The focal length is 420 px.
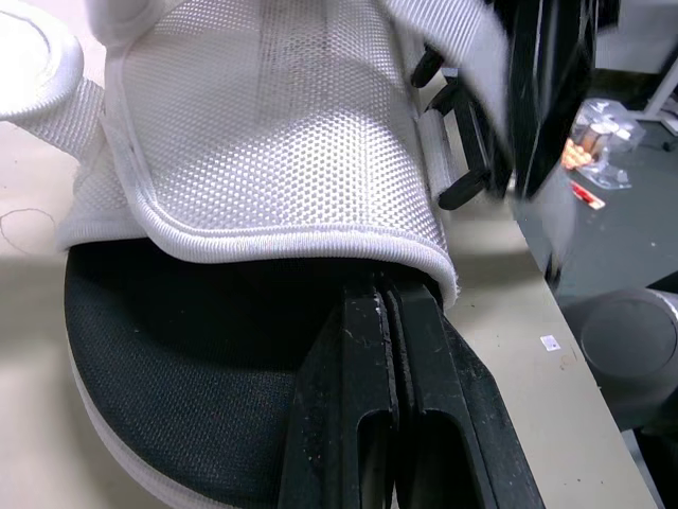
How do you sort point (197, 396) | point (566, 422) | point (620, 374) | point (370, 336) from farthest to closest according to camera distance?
point (620, 374)
point (566, 422)
point (197, 396)
point (370, 336)

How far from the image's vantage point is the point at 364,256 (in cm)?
7.5

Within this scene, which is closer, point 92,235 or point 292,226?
point 292,226

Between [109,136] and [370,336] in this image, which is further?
[109,136]

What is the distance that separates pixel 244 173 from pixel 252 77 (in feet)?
0.088

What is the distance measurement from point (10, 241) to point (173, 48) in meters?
0.095

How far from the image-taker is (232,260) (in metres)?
0.079

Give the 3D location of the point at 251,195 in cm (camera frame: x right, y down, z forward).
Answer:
(-1.8, -1.1, 8.2)

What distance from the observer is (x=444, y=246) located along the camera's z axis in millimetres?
92

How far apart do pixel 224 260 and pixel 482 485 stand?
56mm

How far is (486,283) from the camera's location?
14.6 centimetres

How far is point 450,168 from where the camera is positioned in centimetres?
10.9

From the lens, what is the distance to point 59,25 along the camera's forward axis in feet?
0.358

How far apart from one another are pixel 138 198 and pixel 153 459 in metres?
0.052

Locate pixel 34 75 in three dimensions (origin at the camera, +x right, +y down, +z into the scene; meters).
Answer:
(-0.077, -0.045, 0.103)

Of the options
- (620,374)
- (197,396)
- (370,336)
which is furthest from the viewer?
(620,374)

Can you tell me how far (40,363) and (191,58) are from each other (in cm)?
9.2

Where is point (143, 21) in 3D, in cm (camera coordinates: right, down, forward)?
(-5.1, -6.0, 10.6)

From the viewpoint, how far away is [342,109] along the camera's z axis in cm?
9.2

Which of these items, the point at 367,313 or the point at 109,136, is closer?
the point at 367,313

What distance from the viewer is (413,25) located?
3.41 inches

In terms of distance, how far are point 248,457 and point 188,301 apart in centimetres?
4.0

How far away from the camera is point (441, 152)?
0.358 feet
